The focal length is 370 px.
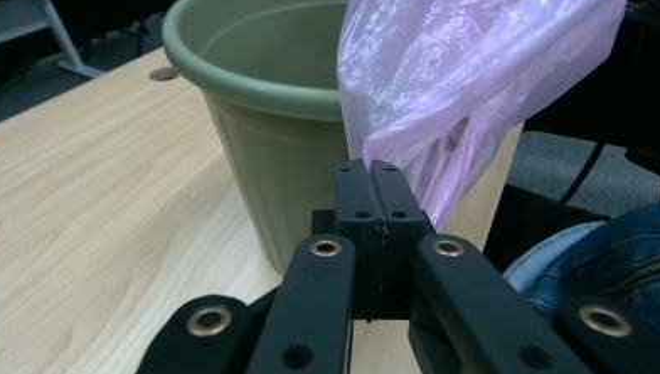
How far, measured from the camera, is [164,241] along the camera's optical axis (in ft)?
1.109

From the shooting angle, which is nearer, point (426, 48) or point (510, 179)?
point (426, 48)

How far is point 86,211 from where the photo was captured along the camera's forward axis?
366 mm

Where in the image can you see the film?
(448, 93)

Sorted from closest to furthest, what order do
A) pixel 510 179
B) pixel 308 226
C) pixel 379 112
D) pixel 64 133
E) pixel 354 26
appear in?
pixel 379 112 < pixel 354 26 < pixel 308 226 < pixel 64 133 < pixel 510 179

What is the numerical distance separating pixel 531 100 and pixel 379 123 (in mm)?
77

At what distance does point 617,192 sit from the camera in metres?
1.238

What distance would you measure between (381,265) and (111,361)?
26.7 centimetres

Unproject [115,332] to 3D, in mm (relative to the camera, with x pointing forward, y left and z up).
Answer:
(277, 163, -111)

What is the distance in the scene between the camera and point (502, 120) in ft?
0.512

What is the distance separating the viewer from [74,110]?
1.646 feet

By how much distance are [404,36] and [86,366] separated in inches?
11.82

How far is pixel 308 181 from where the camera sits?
19.5cm

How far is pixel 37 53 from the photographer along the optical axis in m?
1.950

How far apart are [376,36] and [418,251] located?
0.359 ft

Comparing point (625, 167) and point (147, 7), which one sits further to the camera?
point (147, 7)

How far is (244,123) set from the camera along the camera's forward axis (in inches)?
7.08

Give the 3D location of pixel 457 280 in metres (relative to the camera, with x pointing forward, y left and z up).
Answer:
(0.065, -0.023, -0.017)
